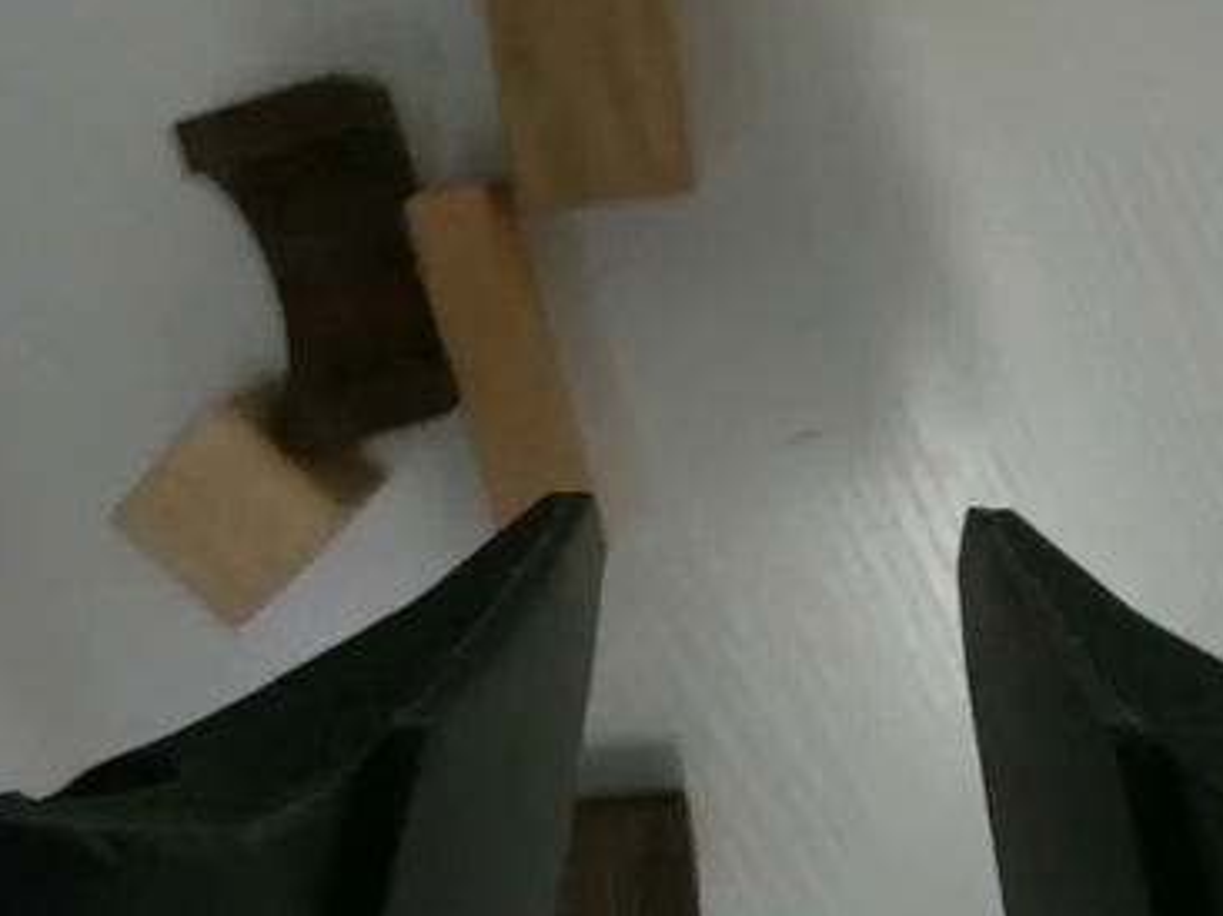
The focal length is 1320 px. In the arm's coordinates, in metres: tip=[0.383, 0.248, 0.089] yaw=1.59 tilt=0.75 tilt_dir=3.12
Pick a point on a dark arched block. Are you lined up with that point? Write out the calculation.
Dark arched block: pixel (325, 245)
Spot straight below the gripper: (753, 407)
Error right in the picture ≈ -0.073 m
Error up in the picture ≈ 0.031 m
Picture right, in the arm's axes = (cos(yaw), sin(yaw)) = (cos(1.59), sin(1.59)) = (-0.019, 1.000)
Picture up, in the arm's axes = (-sin(yaw), cos(yaw)) = (-1.000, -0.019)
Move = error right · picture right + error up · picture up = -0.073 · (-0.019, 1.000) + 0.031 · (-1.000, -0.019) = (-0.030, -0.074) m
New position = tip + move = (0.383, 0.248) + (-0.030, -0.074) = (0.353, 0.174) m
Distance to move = √((-0.030)² + (-0.074)²) = 0.080 m
Lined up (within 0.02 m)? 0.080 ≥ 0.02, so no
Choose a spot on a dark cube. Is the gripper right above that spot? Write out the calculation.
Dark cube: pixel (626, 884)
Spot straight below the gripper: (753, 407)
Error right in the picture ≈ -0.025 m
Error up in the picture ≈ -0.089 m
Picture right, in the arm's axes = (cos(yaw), sin(yaw)) = (cos(1.59), sin(1.59)) = (-0.019, 1.000)
Picture up, in the arm's axes = (-sin(yaw), cos(yaw)) = (-1.000, -0.019)
Move = error right · picture right + error up · picture up = -0.025 · (-0.019, 1.000) + (-0.089) · (-1.000, -0.019) = (0.089, -0.023) m
New position = tip + move = (0.383, 0.248) + (0.089, -0.023) = (0.472, 0.225) m
Distance to move = √(0.089² + (-0.023)²) = 0.092 m
Lined up (within 0.02 m)? 0.092 ≥ 0.02, so no
